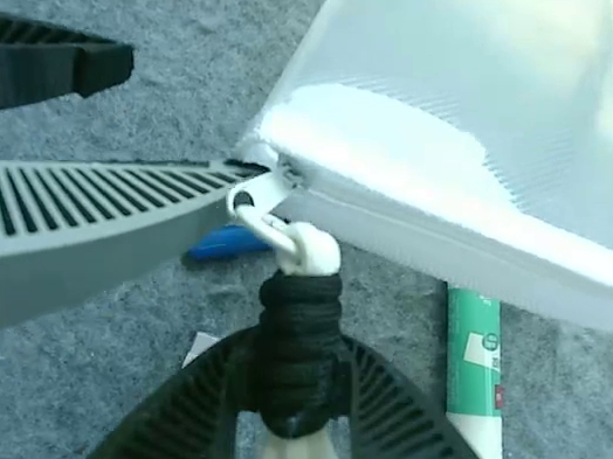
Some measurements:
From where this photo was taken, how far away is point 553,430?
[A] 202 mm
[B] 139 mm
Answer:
[A] 202 mm
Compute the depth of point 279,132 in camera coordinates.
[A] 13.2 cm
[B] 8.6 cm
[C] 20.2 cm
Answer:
[A] 13.2 cm
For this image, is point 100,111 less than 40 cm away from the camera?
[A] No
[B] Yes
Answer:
[B] Yes
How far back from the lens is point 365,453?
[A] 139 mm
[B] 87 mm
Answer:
[B] 87 mm
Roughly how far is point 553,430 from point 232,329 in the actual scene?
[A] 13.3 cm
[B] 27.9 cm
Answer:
[A] 13.3 cm
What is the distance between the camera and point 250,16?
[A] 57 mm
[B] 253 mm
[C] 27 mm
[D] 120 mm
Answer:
[B] 253 mm
